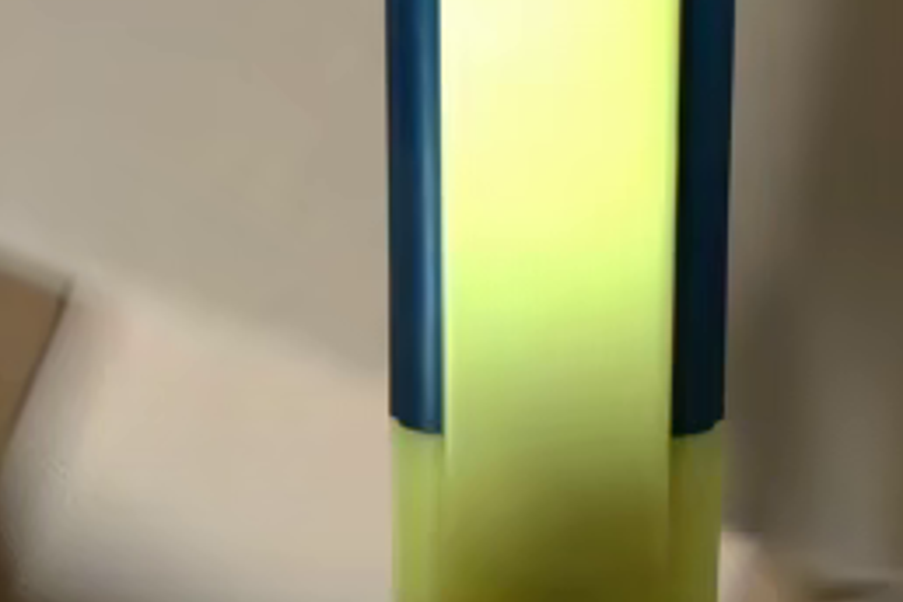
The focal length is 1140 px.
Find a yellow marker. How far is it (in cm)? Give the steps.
Pixel: (558, 40)
Edge pixels: (397, 448), (719, 448)
Size in pixels = 719 - 397 = 322 px
Real size ≈ 2.3 cm
Depth = focal length · real size / size in pixels = 1140 · 2.3 / 322 = 8.1 cm
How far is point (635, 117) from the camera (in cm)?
7.5
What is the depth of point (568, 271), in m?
0.08
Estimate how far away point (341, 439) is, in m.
0.28
